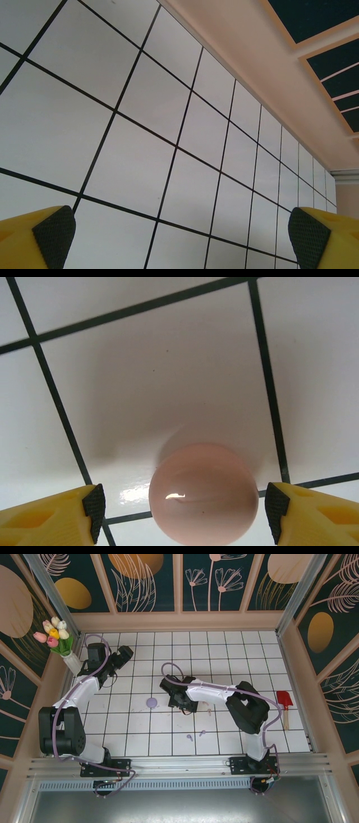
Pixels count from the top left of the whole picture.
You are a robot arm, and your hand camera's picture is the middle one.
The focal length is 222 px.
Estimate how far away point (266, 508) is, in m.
0.09
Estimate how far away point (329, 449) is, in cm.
10.4
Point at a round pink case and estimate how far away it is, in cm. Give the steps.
Position in the image: (203, 493)
Edges: (148, 494), (258, 494)
Span in pixels = 258 − 148 = 110 px
Real span ≈ 5.2 cm
Distance = focal length × real span / span in pixels = 222 × 5.2 / 110 = 10.5 cm
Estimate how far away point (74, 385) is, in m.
0.10
